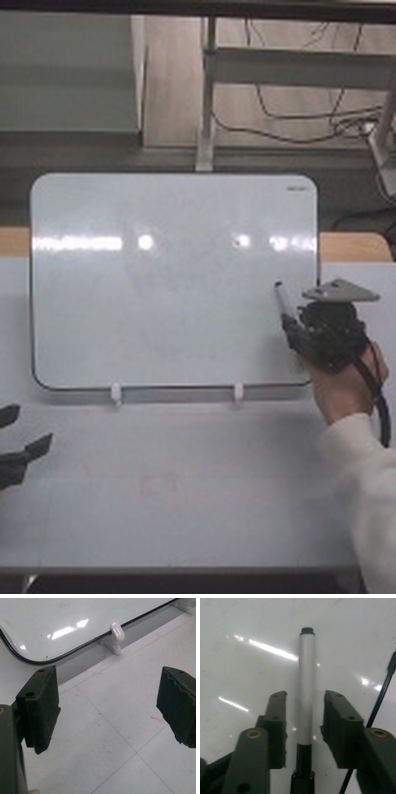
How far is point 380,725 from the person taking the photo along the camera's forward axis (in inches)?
9.11

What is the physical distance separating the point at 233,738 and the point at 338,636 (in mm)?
105

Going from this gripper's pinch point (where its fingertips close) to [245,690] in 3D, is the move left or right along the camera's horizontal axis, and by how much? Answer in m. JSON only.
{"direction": "left", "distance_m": 0.042}

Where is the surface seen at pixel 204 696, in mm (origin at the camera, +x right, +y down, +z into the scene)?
(-73, 0, 134)

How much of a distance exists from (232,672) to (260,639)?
0.032m

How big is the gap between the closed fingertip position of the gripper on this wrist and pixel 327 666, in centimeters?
3.2

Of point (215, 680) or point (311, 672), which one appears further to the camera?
point (215, 680)

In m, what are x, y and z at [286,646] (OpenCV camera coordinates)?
(-0.008, -0.034, 0.124)

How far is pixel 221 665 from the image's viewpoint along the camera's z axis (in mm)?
131

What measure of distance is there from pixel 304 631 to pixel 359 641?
37mm

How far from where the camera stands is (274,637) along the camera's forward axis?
0.125 m

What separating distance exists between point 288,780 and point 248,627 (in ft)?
0.371

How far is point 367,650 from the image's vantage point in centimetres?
11.6

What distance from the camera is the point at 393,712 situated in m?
0.245

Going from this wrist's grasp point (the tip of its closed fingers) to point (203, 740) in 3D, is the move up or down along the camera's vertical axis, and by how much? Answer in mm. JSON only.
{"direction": "down", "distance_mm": 28}

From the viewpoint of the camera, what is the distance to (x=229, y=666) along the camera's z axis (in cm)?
13.0

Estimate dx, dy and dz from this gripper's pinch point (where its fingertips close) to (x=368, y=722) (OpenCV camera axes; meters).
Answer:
(0.042, 0.011, 0.005)

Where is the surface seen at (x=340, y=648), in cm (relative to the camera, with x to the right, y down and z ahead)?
(2.8, -3.2, 11.9)

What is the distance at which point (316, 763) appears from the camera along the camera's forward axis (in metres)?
0.122

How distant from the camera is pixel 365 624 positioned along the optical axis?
116 millimetres

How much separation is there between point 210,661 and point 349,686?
104 mm

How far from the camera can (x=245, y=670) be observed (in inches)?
5.05

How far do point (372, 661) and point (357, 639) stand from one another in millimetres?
17

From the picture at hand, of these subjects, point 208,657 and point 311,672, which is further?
point 208,657
